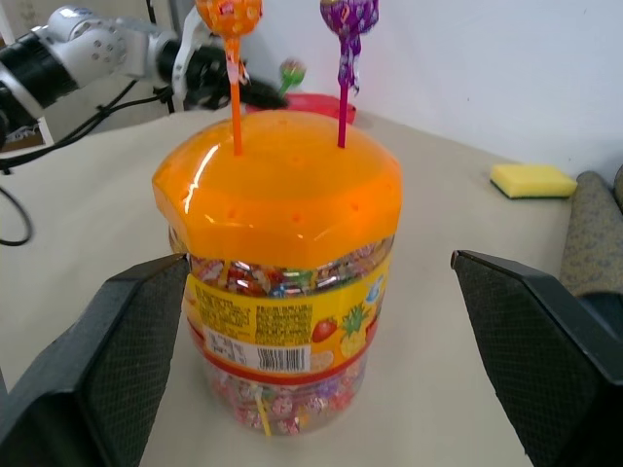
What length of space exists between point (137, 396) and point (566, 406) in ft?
0.237

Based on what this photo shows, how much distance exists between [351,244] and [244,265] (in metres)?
0.047

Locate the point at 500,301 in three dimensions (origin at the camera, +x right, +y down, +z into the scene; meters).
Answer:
(0.041, 0.014, 0.079)

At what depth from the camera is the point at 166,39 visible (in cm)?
37.4

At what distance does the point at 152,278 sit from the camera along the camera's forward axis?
3.04 inches

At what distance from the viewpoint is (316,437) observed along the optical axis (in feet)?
0.813

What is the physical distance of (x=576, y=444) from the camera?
0.193 feet

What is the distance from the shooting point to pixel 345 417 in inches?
10.12

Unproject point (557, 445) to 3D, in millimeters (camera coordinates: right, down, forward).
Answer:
(42, 35, 62)

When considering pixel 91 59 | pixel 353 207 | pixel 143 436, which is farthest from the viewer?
pixel 91 59

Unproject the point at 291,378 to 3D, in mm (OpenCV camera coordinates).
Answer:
(-7, 80, 208)

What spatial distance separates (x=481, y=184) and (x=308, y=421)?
0.450 metres

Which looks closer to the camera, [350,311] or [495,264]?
[495,264]

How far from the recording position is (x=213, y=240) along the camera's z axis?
16.0 centimetres

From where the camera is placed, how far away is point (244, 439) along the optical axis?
24.6 cm

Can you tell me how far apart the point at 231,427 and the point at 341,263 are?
0.158 meters

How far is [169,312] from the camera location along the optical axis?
0.283 feet

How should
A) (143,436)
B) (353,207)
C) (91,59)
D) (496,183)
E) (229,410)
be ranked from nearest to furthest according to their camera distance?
1. (143,436)
2. (353,207)
3. (229,410)
4. (91,59)
5. (496,183)

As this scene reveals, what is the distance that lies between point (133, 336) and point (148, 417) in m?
0.017

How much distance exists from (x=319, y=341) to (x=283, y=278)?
0.149ft

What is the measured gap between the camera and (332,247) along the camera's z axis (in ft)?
0.520

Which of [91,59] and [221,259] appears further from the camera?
[91,59]

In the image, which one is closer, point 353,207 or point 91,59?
point 353,207
